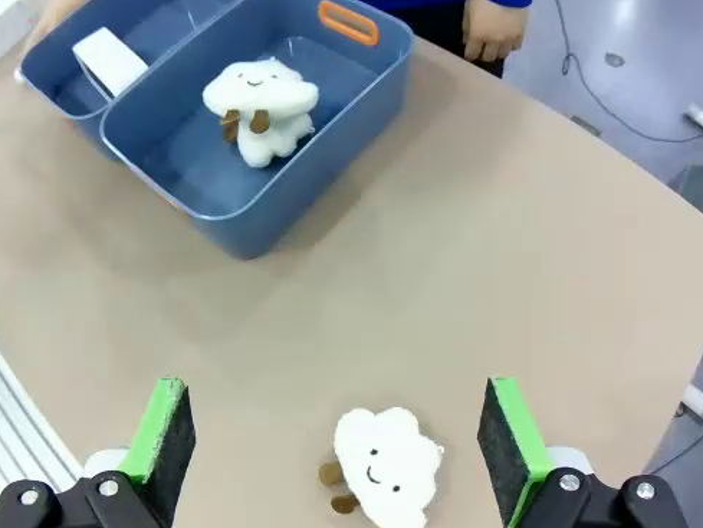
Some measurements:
Is the cloud plush near (260, 105) located more distant from the camera compared to the surface at (84, 190)? Return a boolean.

false

Is the twin basket near (286, 209) located more distant from the camera compared to the surface at (567, 87)? Return a boolean.

false

Is the surface at (9, 456) located more distant from the camera compared to the surface at (108, 400)? Return a boolean.

true

